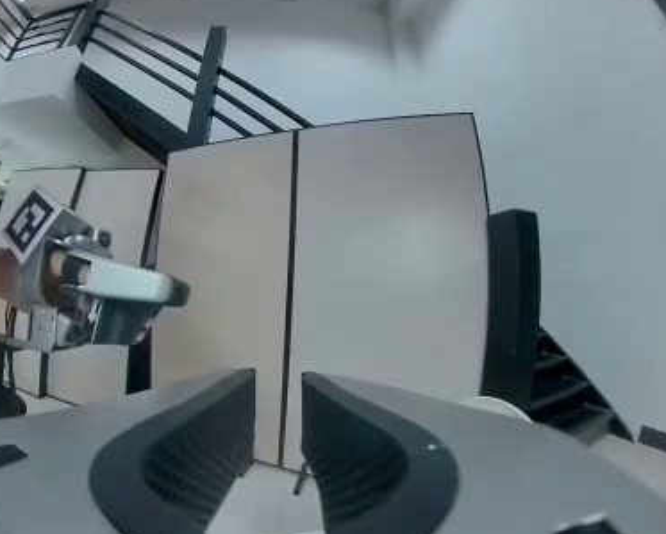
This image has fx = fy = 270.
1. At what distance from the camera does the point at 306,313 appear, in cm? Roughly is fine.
126cm
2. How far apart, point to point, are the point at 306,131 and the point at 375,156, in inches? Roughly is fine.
15in
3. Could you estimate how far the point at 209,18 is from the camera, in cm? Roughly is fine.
294cm
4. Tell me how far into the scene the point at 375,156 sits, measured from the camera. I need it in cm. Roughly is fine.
123cm
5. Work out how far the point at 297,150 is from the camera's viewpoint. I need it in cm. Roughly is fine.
130cm
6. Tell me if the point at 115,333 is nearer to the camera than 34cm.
yes
